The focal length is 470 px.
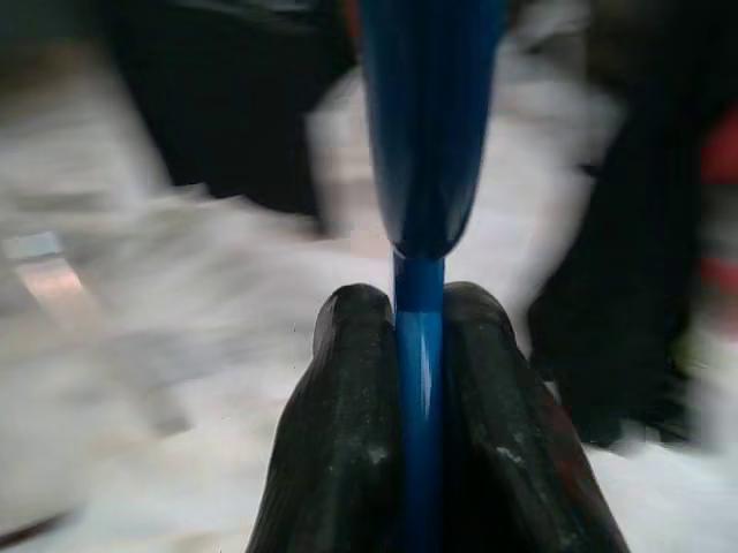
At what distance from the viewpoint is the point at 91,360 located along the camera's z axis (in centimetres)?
87.9

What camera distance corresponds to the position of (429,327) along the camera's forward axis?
7.6cm

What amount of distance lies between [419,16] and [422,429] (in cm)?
5.9

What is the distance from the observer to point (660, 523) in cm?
79.6

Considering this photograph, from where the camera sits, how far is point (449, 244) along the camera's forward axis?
0.071 meters

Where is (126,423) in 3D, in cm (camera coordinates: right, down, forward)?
(-43.7, 26.3, 82.6)

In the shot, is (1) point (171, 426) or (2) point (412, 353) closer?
(2) point (412, 353)

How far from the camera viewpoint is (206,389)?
854 mm

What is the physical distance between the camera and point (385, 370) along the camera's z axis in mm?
69

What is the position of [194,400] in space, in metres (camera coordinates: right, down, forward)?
(-0.323, 0.227, 0.845)

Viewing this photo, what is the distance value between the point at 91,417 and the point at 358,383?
0.943 metres

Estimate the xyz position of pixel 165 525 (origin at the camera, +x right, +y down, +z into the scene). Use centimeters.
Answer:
(-33.9, 41.0, 76.0)

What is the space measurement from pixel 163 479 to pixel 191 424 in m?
0.097

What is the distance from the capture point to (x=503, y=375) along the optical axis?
6.6 cm

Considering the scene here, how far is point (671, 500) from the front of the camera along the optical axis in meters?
0.813

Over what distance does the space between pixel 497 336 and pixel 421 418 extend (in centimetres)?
1.7

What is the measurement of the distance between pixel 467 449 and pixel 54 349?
3.410 feet

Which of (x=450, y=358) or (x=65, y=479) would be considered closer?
(x=450, y=358)

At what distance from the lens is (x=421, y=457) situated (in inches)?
2.74

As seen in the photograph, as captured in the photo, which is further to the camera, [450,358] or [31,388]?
[31,388]

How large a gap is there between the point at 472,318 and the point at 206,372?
87.4 centimetres
